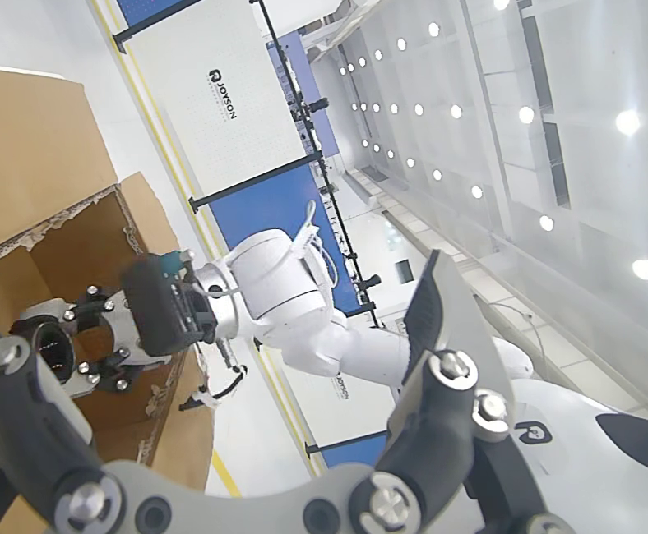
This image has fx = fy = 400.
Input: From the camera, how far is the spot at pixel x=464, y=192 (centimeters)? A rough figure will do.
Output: about 766 cm
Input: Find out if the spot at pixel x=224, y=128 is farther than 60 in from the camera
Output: yes
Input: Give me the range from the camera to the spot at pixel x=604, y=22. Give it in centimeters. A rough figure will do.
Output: about 454 cm
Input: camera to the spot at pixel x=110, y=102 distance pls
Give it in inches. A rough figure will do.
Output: about 89 in
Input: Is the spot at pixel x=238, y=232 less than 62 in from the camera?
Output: no
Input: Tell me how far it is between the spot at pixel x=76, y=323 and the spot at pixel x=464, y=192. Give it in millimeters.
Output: about 7962 mm
